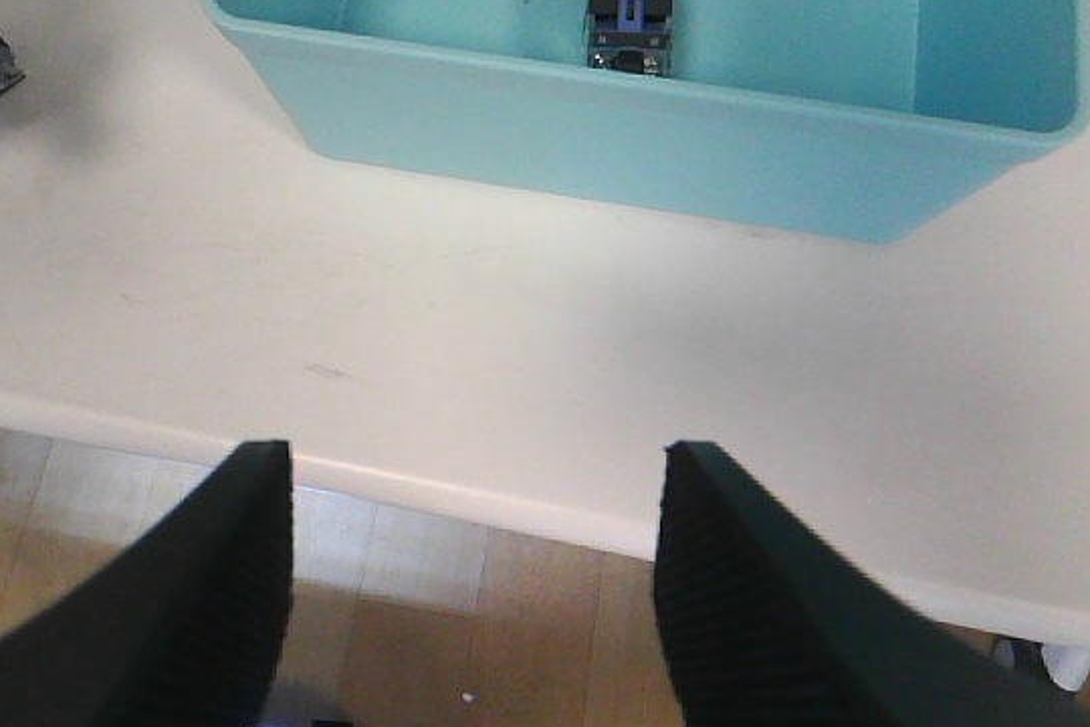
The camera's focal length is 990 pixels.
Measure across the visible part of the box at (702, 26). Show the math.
True size ~ 23.2 cm
Edge pixels: (221, 26), (1086, 26)
Apparent size = 1086 - 221 = 865 px
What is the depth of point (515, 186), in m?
0.37
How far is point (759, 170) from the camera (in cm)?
30.8
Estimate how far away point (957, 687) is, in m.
0.07
